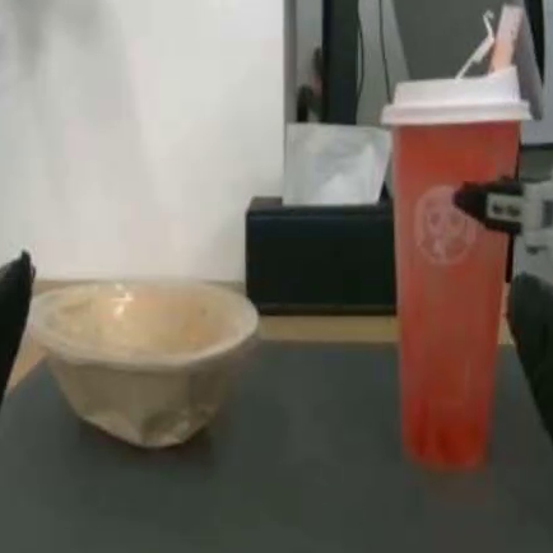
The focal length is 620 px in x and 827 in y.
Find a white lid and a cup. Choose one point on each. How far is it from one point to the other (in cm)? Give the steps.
White lid: pixel (489, 97), depth ≈ 36.7 cm
Cup: pixel (456, 129), depth ≈ 36.8 cm
Difference across the image ≈ 2.4 cm
Depth difference = 36.8 - 36.7 = 0.1 cm
Total distance = sqrt(difference across the image^2 + depth difference^2) = sqrt(2.4^2 + 0.1^2) = 2.4 cm
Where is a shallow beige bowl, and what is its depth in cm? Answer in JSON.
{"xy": [133, 358], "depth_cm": 39.2}
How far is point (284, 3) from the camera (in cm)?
83.6
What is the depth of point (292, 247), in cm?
71.8
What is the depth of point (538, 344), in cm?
11.5
